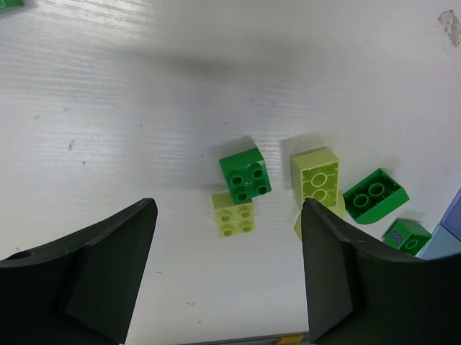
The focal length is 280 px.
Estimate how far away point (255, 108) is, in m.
0.202
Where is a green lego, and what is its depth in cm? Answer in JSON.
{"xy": [243, 168], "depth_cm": 20.5}
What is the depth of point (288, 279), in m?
0.320
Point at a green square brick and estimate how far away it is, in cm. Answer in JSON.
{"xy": [407, 236], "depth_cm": 28.3}
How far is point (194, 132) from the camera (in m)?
0.203
